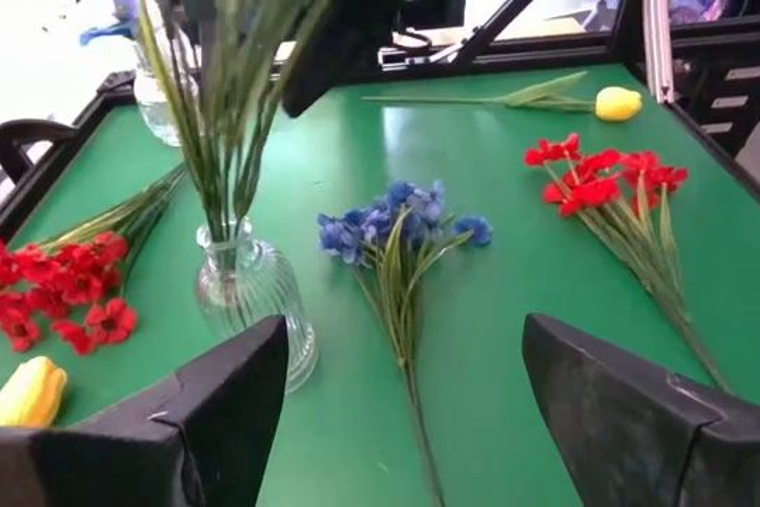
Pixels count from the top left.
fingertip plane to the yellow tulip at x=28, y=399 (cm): 14.8
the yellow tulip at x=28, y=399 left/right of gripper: left
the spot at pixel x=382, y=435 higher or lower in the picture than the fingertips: lower
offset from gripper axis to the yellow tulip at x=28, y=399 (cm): left: 23.0, down: 13.2
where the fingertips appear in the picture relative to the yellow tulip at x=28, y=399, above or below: above
